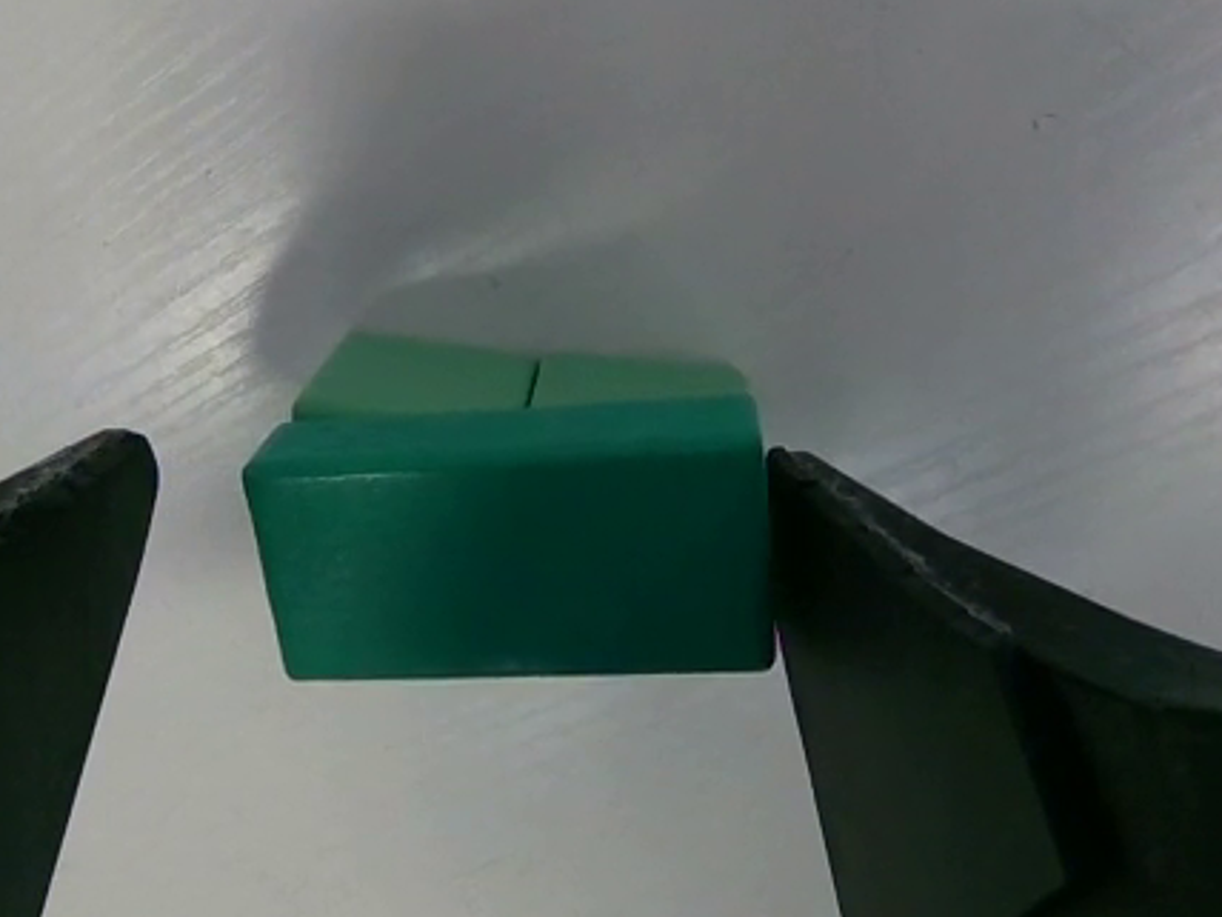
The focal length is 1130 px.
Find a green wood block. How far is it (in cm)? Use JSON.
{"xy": [566, 538], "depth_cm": 12.6}
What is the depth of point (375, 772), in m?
0.20
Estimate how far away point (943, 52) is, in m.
0.15
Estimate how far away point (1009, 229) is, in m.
0.15
